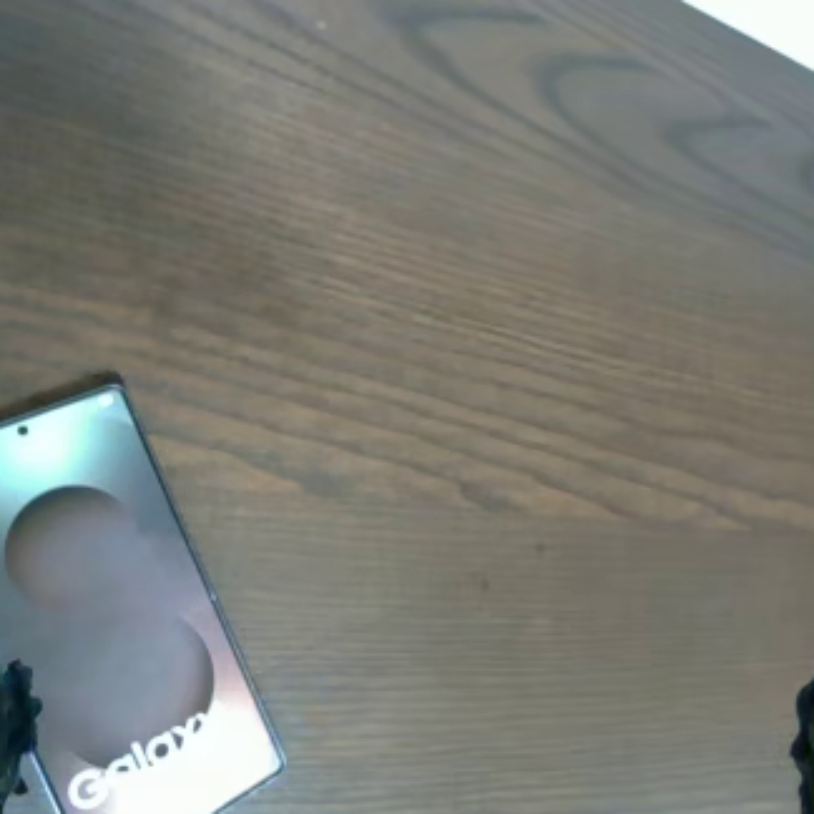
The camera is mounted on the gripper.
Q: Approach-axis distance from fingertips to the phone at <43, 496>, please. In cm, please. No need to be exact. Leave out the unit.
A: 18
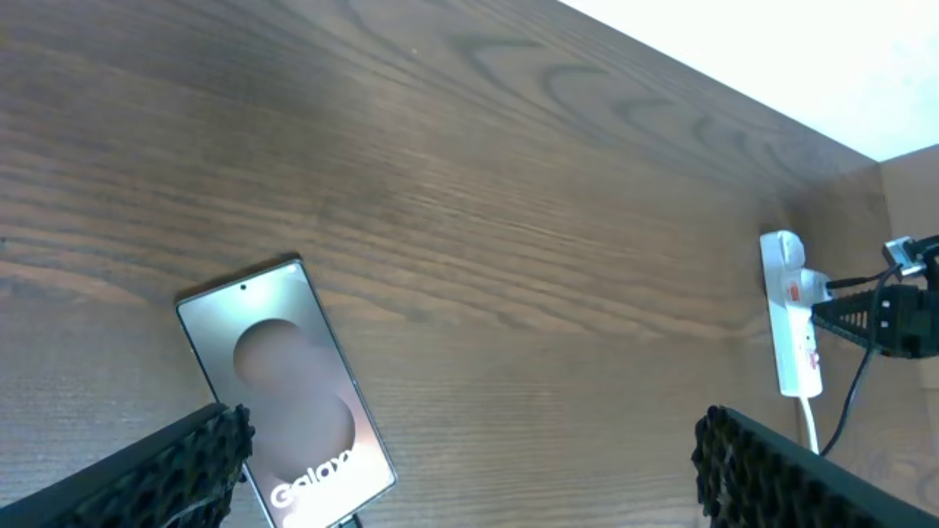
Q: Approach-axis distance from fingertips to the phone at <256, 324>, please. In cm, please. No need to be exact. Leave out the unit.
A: 17
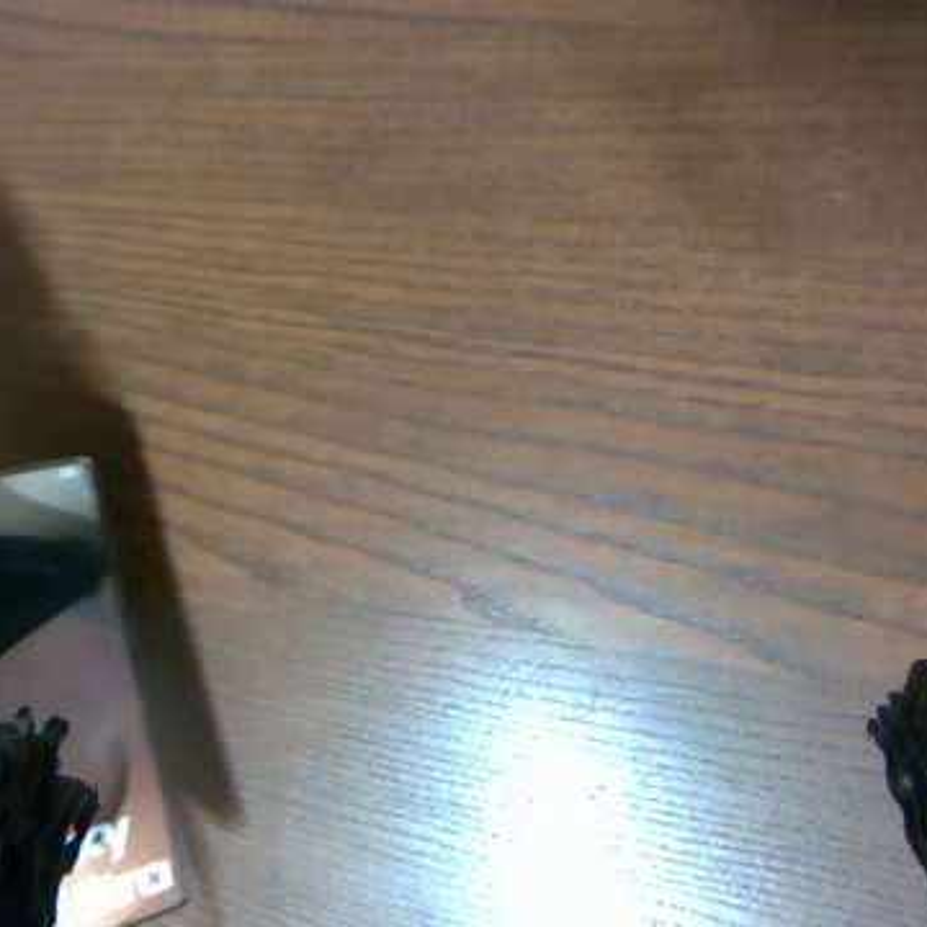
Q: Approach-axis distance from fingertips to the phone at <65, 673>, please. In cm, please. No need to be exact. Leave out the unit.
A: 18
